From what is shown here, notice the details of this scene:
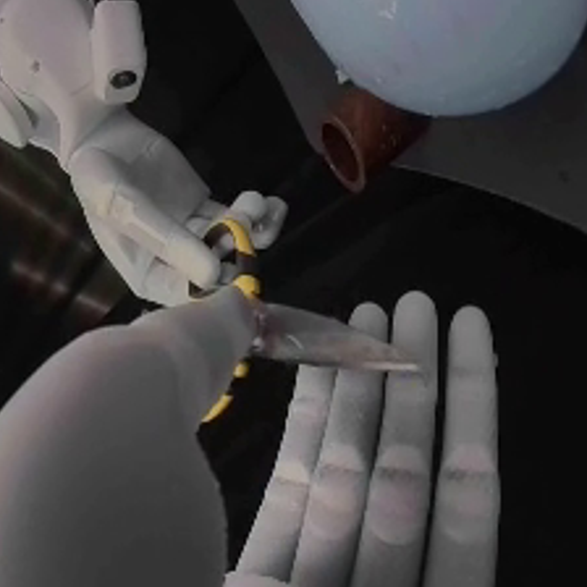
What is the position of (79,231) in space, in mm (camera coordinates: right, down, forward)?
(-676, -194, 1025)

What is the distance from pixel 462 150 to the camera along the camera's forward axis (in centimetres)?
37.3

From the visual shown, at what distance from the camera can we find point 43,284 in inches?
40.53

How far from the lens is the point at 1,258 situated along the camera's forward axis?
93.1cm

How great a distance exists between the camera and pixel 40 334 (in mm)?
1080

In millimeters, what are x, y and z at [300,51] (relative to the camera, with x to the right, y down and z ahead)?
(22, -300, 524)

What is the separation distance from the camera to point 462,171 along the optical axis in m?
0.39

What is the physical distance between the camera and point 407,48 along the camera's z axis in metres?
0.15

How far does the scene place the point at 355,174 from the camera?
1.344ft

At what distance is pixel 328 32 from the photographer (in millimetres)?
171

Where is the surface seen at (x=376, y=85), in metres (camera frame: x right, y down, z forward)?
(0.046, -0.089, 0.183)

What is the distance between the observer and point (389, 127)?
1.243 ft
